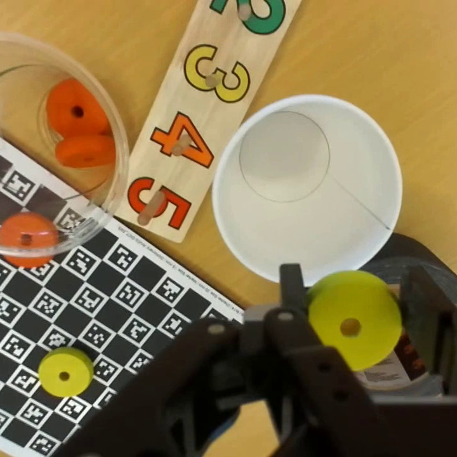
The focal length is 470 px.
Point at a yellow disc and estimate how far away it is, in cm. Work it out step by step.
Pixel: (356, 321)
Edges: (329, 275), (383, 358)
Apparent size = √((383 − 329)² + (358 − 275)²) = 99 px
Physical size ≈ 3.5 cm
Depth = focal length × physical size / apparent size = 470 × 3.5 / 99 = 16.6 cm
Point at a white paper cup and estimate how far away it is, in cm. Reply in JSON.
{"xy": [308, 181], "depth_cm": 31.2}
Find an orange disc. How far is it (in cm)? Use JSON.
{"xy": [28, 232], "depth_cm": 29.9}
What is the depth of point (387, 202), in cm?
22.3
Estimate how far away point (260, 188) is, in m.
0.311
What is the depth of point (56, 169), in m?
0.306
